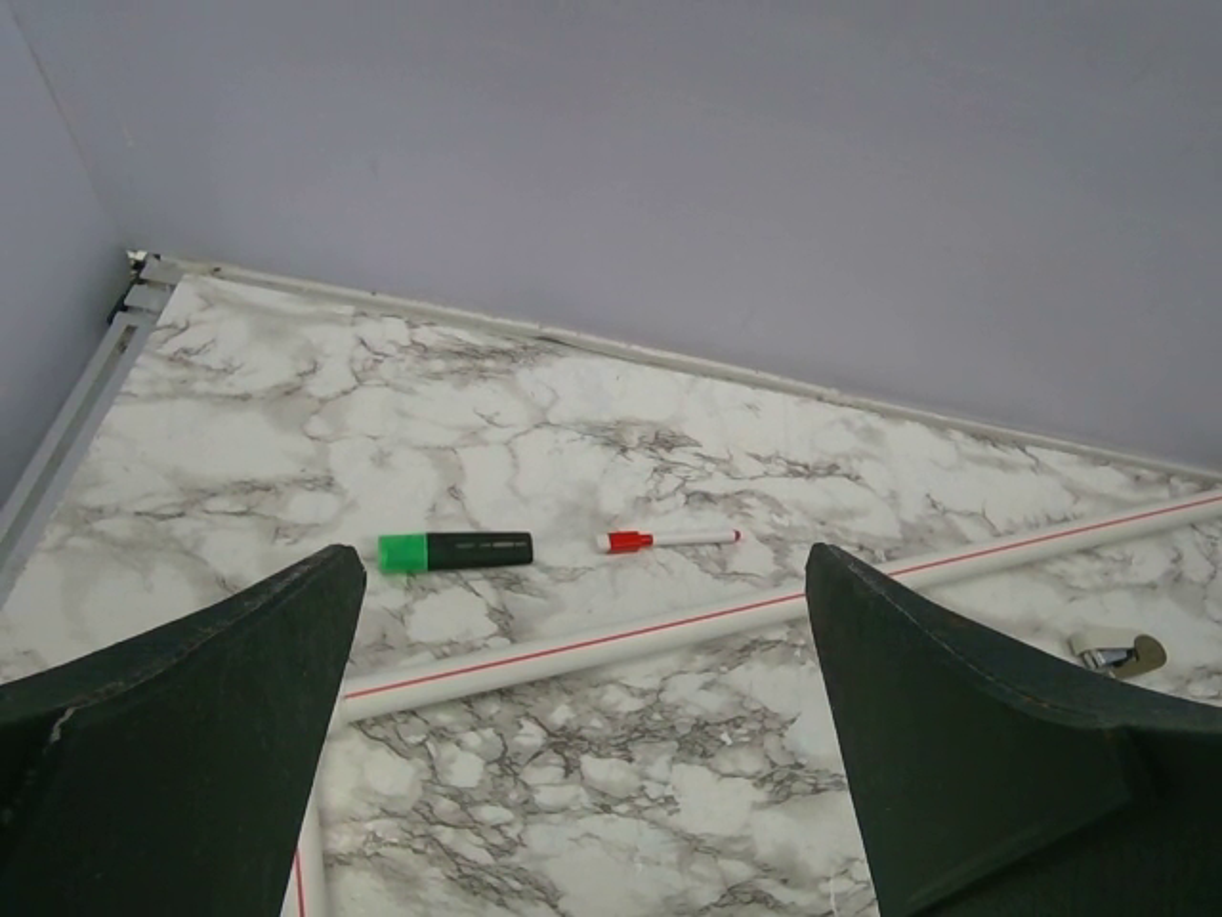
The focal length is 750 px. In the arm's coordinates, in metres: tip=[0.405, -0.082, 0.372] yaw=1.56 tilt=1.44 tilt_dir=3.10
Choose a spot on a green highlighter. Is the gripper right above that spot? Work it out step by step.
Green highlighter: pixel (417, 553)
Going straight down, the gripper lands at: (475, 810)
Offset right in the image ≈ -0.055 m
Offset up in the image ≈ 0.155 m
Image right, in the arm's axes = (cos(yaw), sin(yaw)) = (cos(1.56), sin(1.56)) = (0.011, 1.000)
Image up, in the arm's axes = (-sin(yaw), cos(yaw)) = (-1.000, 0.011)
Move = offset right * image right + offset up * image up = -0.055 * (0.011, 1.000) + 0.155 * (-1.000, 0.011) = (-0.156, -0.053) m
New position = tip + move = (0.405, -0.082) + (-0.156, -0.053) = (0.249, -0.135) m
Length of the move = sqrt((-0.156)^2 + (-0.053)^2) = 0.165 m
Lined up (within 0.02 m)? 0.165 >= 0.02, so no
